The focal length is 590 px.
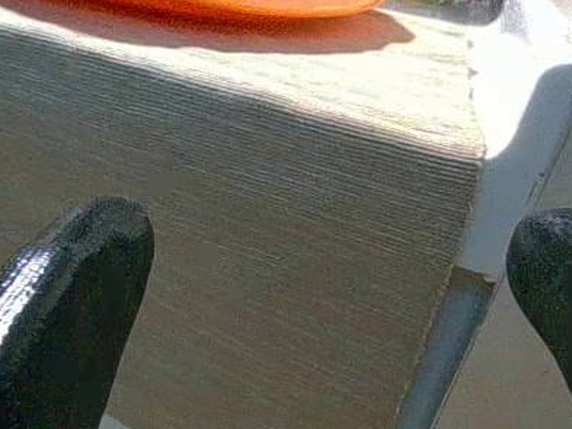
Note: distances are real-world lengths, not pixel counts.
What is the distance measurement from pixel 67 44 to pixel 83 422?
0.527 ft

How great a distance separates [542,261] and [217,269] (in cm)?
14.7

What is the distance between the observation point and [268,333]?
9.09 inches

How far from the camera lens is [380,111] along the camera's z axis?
0.634 feet

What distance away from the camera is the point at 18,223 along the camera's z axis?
9.88 inches

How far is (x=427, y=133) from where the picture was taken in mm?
182

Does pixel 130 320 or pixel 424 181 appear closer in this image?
pixel 130 320

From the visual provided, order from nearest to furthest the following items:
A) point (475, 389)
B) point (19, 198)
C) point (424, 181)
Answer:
point (424, 181) → point (475, 389) → point (19, 198)

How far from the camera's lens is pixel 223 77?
0.20 m

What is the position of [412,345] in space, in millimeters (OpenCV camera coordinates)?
(45, 46, 210)

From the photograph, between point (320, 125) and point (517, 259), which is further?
point (320, 125)

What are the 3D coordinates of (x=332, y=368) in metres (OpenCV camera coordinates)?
(0.018, 0.059, 0.228)

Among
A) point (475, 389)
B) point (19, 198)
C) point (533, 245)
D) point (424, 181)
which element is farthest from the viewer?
point (19, 198)

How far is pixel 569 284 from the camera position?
0.281ft

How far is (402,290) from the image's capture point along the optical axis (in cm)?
19.9

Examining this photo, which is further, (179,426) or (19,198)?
(179,426)

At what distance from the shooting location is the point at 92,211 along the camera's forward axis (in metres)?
0.09

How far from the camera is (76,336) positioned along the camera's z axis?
2.94 inches

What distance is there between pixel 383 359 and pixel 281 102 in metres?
0.10

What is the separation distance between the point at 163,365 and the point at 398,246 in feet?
0.43

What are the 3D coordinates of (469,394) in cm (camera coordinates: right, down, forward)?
(6.7, 6.6, 21.7)

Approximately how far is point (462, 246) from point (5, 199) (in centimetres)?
18.5

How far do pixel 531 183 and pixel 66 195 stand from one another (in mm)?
170
